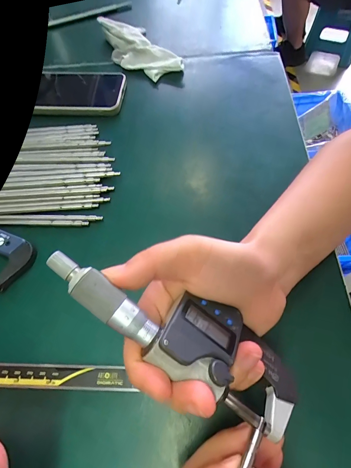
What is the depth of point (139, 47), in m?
0.39
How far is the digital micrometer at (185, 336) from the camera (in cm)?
15.2
